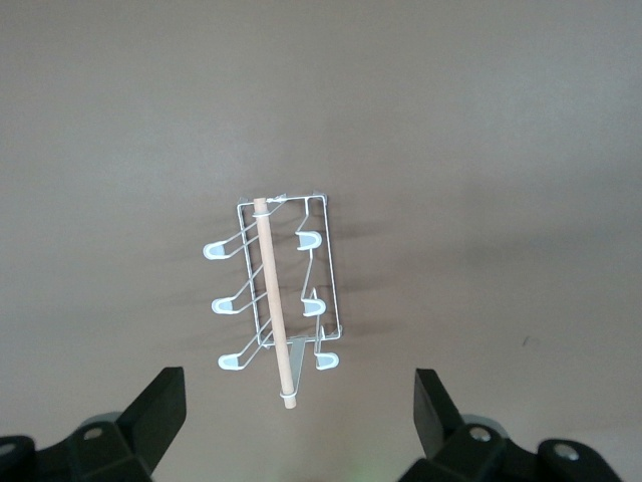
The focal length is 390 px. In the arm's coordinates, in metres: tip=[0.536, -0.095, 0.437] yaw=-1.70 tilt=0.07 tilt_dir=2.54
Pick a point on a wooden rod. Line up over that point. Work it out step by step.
Wooden rod: pixel (262, 211)
Going straight down, the gripper lands at: (326, 243)
Gap right in the image ≈ -0.061 m
Gap up in the image ≈ 0.062 m
Image right, in the arm's axes = (cos(yaw), sin(yaw)) = (cos(-1.70), sin(-1.70)) = (-0.129, -0.992)
Image up, in the arm's axes = (-sin(yaw), cos(yaw)) = (0.992, -0.129)
Move = gap right × image right + gap up × image up = -0.061 × (-0.129, -0.992) + 0.062 × (0.992, -0.129) = (0.069, 0.053) m
Goal = tip + move = (0.536, -0.095) + (0.069, 0.053) = (0.605, -0.042) m
Length of the move = √(0.069² + 0.053²) = 0.087 m
Already lined up (within 0.02 m)? 0.087 ≥ 0.02, so no
